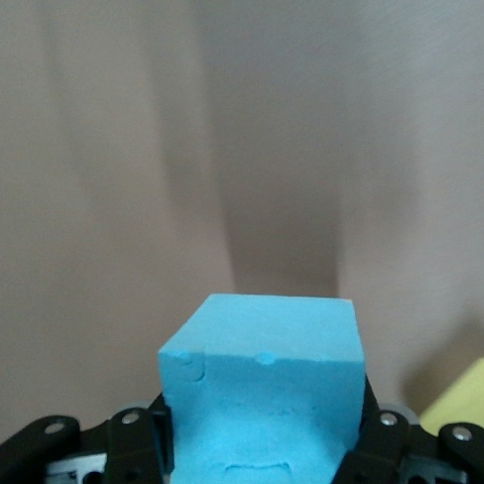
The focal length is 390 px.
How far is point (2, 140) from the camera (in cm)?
26.5
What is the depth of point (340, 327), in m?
0.138
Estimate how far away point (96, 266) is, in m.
0.265
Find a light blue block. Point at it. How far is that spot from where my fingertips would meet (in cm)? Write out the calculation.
Where the fingertips would meet: at (274, 394), depth ≈ 16.4 cm
Light blue block: at (262, 372), depth ≈ 11.3 cm
Ahead = object depth - fingertip depth = 11.3 - 16.4 = -5.1 cm
Right of the fingertips ≈ 0.0 cm
Down from the fingertips ≈ -2.6 cm
Total distance = √(ahead² + right² + down²) = √((-5.1)² + 0.0² + (-2.6)²) = 5.7 cm
